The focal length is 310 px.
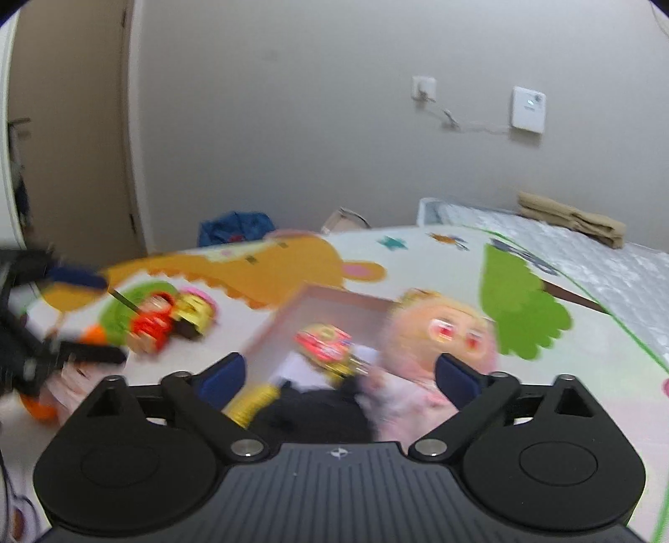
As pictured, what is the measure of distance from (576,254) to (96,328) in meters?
0.960

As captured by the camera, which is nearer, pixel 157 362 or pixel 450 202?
pixel 157 362

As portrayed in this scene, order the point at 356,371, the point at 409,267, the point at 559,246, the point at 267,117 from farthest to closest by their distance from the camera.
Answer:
the point at 267,117 > the point at 559,246 > the point at 409,267 > the point at 356,371

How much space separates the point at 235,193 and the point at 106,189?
0.732 metres

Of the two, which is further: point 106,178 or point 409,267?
point 106,178

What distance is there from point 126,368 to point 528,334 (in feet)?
1.554

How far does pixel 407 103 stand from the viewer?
3.226 feet

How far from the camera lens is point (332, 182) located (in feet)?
3.963

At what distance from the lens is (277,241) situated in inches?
19.83

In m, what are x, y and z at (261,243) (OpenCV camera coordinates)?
(-0.128, -0.063, 0.507)

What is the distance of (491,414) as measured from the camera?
2.59 inches

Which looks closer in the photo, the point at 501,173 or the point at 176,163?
the point at 501,173

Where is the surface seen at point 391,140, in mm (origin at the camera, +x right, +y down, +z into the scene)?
(194, -524, 1067)

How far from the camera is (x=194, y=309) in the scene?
322mm

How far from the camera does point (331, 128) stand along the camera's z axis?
1106mm

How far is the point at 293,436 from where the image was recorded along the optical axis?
0.162m

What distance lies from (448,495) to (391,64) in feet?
4.013

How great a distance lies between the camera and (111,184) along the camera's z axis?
49.42 inches

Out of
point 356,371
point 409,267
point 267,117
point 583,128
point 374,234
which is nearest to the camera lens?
point 356,371

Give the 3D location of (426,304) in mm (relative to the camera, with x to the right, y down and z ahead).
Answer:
(65, 17, 224)

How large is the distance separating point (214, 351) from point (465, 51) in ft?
3.884

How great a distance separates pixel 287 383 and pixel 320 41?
1.232 m

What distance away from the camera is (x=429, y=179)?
3.580 ft
